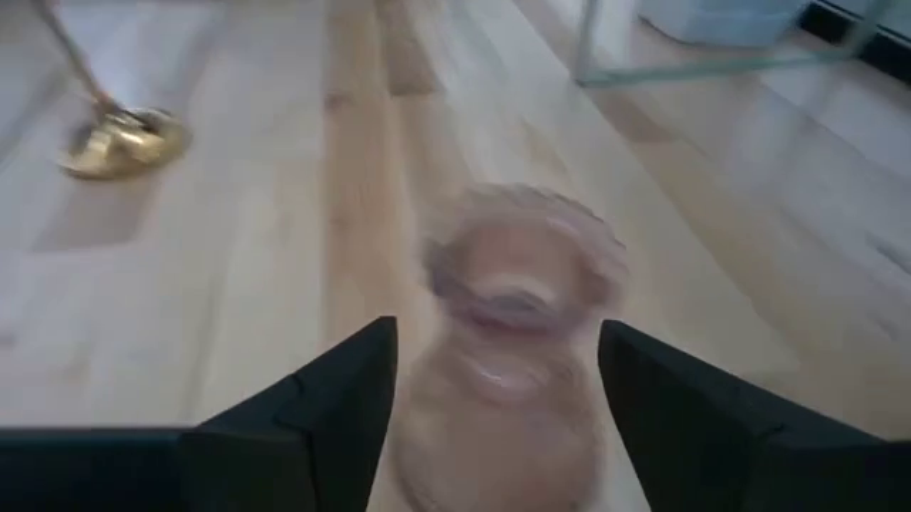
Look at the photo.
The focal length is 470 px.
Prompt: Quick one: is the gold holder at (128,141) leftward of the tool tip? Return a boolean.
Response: true

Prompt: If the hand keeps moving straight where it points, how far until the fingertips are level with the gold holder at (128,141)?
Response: 173 millimeters

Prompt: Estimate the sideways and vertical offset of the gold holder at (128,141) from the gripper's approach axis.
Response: 197 millimeters to the left, then 27 millimeters up

